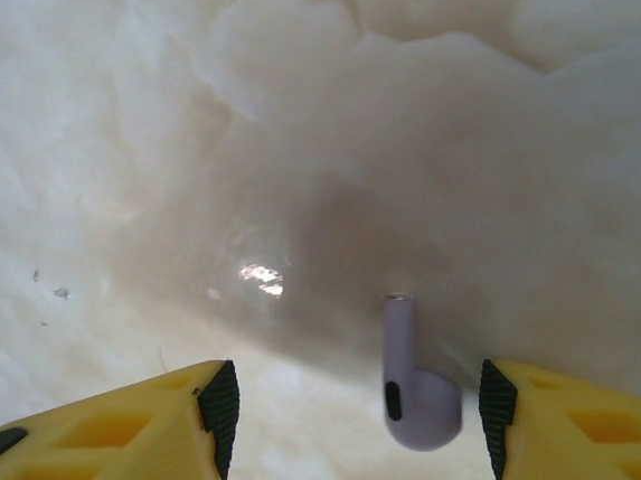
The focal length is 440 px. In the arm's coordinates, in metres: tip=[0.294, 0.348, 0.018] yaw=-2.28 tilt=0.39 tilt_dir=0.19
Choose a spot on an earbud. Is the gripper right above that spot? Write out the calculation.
Earbud: pixel (422, 402)
Spot straight below the gripper: (369, 364)
Gap right in the picture ~ 0.012 m
Gap up in the picture ~ -0.005 m
Picture right, in the arm's axes = (cos(yaw), sin(yaw)) = (cos(-2.28), sin(-2.28)) = (-0.651, -0.759)
Picture up, in the arm's axes = (-sin(yaw), cos(yaw)) = (0.759, -0.651)
Move = gap right * picture right + gap up * picture up = 0.012 * (-0.651, -0.759) + (-0.005) * (0.759, -0.651) = (-0.012, -0.006) m
Target = tip + move = (0.294, 0.348) + (-0.012, -0.006) = (0.282, 0.342) m
Distance to move = sqrt((-0.012)**2 + (-0.006)**2) = 0.013 m
Lined up (within 0.02 m)? 0.013 < 0.02, so yes
